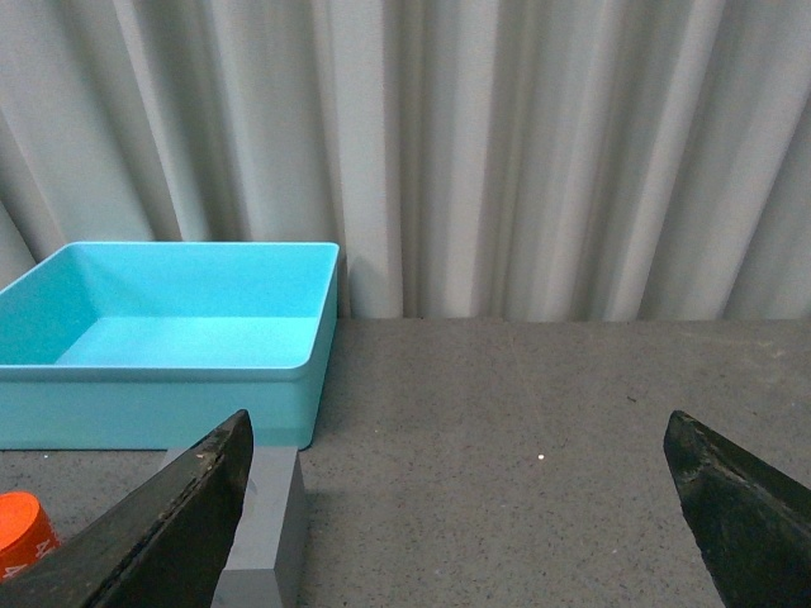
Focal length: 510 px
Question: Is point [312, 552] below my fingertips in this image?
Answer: Yes

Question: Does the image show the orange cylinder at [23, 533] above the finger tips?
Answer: No

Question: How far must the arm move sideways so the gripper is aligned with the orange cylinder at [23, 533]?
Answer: Left by 22.7cm

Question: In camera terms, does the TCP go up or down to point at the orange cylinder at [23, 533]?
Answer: Down

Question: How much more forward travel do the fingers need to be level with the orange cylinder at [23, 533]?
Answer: 10.6cm

